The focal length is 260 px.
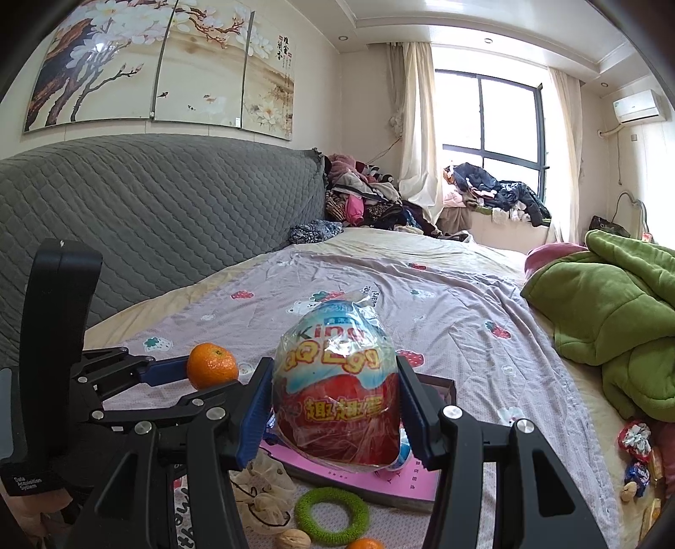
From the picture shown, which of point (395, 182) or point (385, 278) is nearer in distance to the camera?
point (385, 278)

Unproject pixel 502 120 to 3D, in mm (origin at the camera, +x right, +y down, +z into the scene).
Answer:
(2195, -2292, 2272)

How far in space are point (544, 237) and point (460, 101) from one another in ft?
6.677

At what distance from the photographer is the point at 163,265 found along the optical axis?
29.13 inches

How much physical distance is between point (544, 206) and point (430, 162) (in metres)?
1.520

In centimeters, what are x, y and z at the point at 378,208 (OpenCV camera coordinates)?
(34.3, -68.6, 194.4)

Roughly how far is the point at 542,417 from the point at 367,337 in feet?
1.419

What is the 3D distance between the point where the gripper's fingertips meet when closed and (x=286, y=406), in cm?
4.6

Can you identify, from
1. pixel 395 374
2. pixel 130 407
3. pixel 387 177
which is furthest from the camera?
pixel 387 177

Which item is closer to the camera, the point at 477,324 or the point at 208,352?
the point at 208,352

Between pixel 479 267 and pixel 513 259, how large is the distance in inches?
14.65

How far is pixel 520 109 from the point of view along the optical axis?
6.807 ft

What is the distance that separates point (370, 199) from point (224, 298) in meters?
1.609

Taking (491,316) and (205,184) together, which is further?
(205,184)

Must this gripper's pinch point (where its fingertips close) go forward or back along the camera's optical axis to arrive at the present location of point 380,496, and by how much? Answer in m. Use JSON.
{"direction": "forward", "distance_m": 0.084}

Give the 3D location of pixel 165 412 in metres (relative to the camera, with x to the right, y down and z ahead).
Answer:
(-0.089, 0.061, 0.105)

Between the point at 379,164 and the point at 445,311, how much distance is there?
7.710 ft

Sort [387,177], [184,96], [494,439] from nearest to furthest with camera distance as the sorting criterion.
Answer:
[494,439]
[184,96]
[387,177]

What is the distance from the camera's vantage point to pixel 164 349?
46.5cm

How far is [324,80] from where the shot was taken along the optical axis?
1.953 metres

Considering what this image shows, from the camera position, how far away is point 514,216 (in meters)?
2.184

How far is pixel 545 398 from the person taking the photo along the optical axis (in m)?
0.330

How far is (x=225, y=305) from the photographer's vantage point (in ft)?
2.185

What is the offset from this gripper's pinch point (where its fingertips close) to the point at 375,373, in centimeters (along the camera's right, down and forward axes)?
(1.3, -0.9, -4.0)

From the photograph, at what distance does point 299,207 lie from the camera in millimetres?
1504

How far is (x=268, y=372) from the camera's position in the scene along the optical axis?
10.4 centimetres

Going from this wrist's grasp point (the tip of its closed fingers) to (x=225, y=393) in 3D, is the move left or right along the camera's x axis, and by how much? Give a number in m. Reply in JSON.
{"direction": "left", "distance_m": 0.074}
